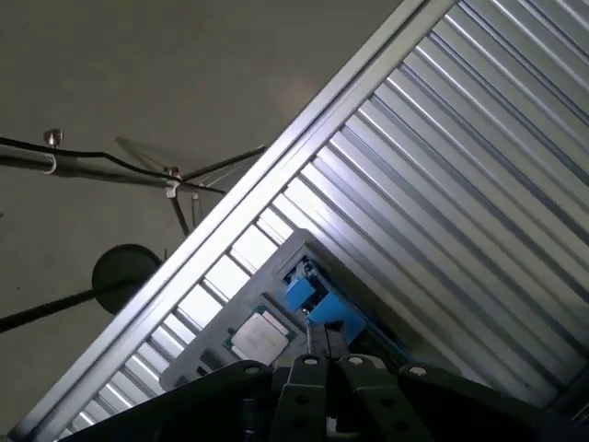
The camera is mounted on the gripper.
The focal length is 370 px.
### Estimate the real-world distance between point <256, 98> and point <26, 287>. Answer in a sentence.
A straight line from point <256, 98> to point <26, 287> would be 97.1 centimetres long.

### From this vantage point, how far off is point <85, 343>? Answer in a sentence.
As far as I can tell, point <85, 343> is 117.6 centimetres from the camera.

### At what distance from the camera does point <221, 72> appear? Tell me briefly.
Point <221, 72> lies at roughly 114.5 centimetres from the camera.

